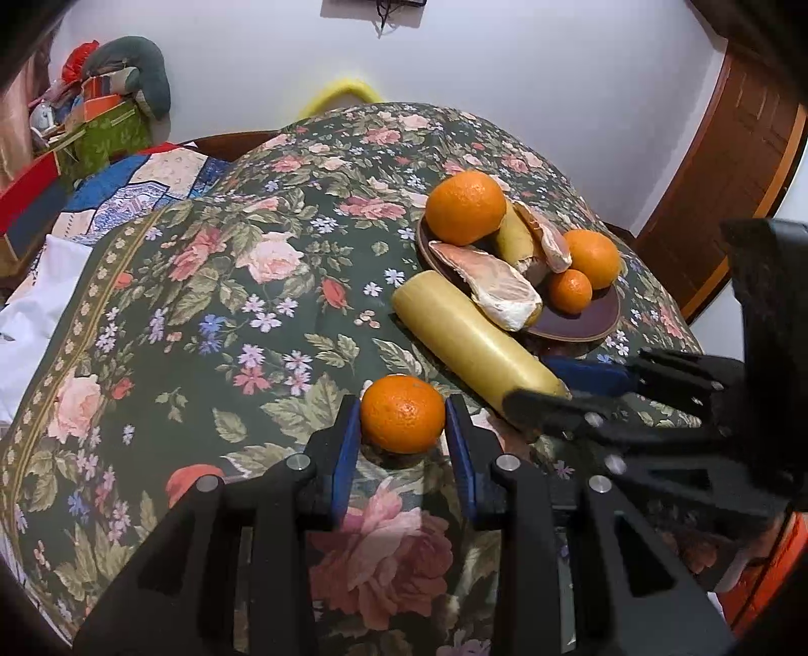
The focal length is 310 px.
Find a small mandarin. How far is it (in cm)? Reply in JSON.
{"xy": [403, 420], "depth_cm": 10.5}
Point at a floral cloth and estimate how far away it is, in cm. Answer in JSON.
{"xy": [202, 302], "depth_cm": 15.3}
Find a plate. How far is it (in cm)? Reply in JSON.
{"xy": [581, 327], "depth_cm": 21.4}
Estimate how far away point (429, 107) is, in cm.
51.3
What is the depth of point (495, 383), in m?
0.150
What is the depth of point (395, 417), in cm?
10.5
